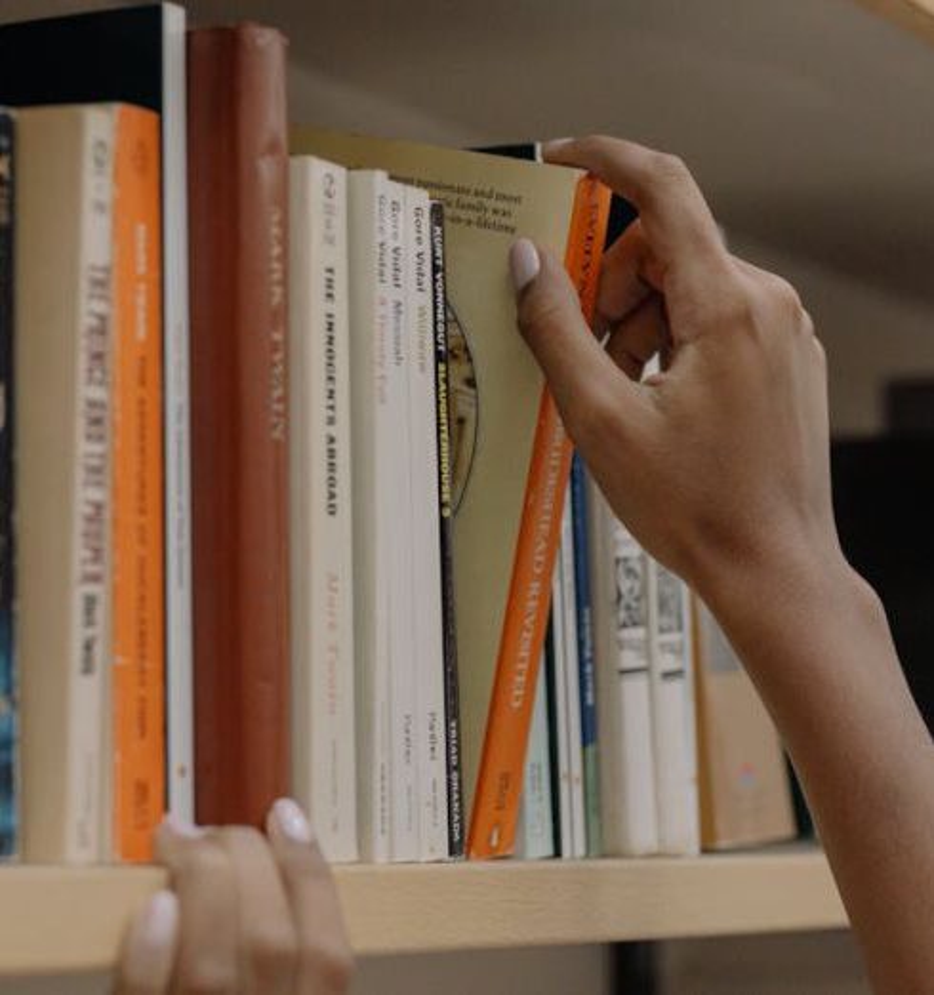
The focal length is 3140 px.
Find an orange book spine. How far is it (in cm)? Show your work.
Location: (140, 490)
Edge pixels: (134, 107), (140, 856)
Size in pixels = √((140 − 134)² + (856 − 107)²) = 749 px
Real size ≈ 19.2 cm
Depth = focal length × real size ÷ size in pixels = 3140 × 19.2 ÷ 749 = 80.5 cm
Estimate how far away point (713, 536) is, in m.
0.970
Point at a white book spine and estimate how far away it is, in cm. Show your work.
Location: (92, 509)
Edge pixels: (86, 858), (98, 115)
Size in pixels = √((98 − 86)² + (858 − 115)²) = 743 px
Real size ≈ 18.7 cm
Depth = focal length × real size ÷ size in pixels = 3140 × 18.7 ÷ 743 = 79.0 cm
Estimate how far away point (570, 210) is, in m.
0.975
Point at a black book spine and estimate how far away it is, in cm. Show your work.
Location: (448, 540)
Edge pixels: (437, 208), (454, 854)
Size in pixels = √((454 − 437)² + (854 − 208)²) = 646 px
Real size ≈ 18.9 cm
Depth = focal length × real size ÷ size in pixels = 3140 × 18.9 ÷ 646 = 91.9 cm
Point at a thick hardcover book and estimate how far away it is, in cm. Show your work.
Location: (241, 420)
Edge pixels: (241, 25), (241, 820)
Size in pixels = 820 − 25 = 795 px
Real size ≈ 21.0 cm
Depth = focal length × real size ÷ size in pixels = 3140 × 21.0 ÷ 795 = 82.9 cm
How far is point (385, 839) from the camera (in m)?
0.879
